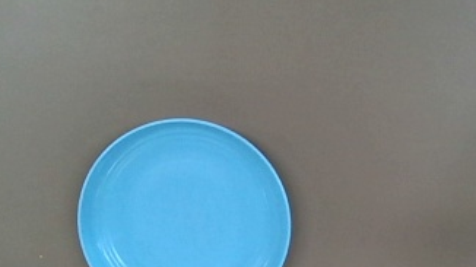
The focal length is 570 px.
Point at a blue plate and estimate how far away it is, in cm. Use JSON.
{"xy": [184, 207], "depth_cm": 54.3}
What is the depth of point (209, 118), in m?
0.527
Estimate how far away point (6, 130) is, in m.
0.532
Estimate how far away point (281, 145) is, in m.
0.532
